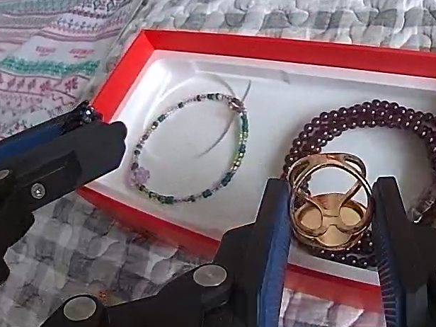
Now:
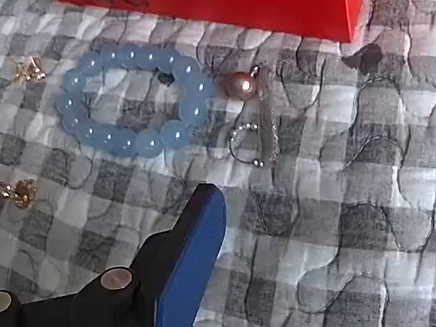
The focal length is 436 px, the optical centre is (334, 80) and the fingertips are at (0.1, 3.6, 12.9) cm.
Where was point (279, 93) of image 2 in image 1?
out of view
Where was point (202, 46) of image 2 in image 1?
[290, 319]
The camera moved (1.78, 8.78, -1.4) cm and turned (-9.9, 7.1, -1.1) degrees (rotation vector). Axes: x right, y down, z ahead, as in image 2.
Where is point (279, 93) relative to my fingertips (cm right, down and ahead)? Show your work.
Match in image 1: out of view, so can't triangulate
Depth ~ 17.4 cm
Right of the camera = (x - centre x) * depth / focal length = (279 - 334) * 17.4 / 436 = -2.2 cm
Down from the camera = (y - centre y) * depth / focal length = (93 - 80) * 17.4 / 436 = 0.5 cm
From the fingertips = (right, down, depth) - fingertips = (-2.2, 0.5, 17.4) - (0.1, 3.6, 12.9) = (-2.3, -3.1, 4.5) cm
If I closed now, would that point be between the fingertips? no
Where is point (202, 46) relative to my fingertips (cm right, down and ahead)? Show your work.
Match in image 1: (290, 319)
Lens distortion: too large to triangulate
Depth ~ 19.1 cm
Right of the camera ~ -6.0 cm
Down from the camera ~ -1.6 cm
From the fingertips = (right, down, depth) - fingertips = (-6.0, -1.6, 19.1) - (0.1, 3.6, 12.9) = (-6.1, -5.2, 6.2) cm
If I closed now, would that point be between the fingertips? no
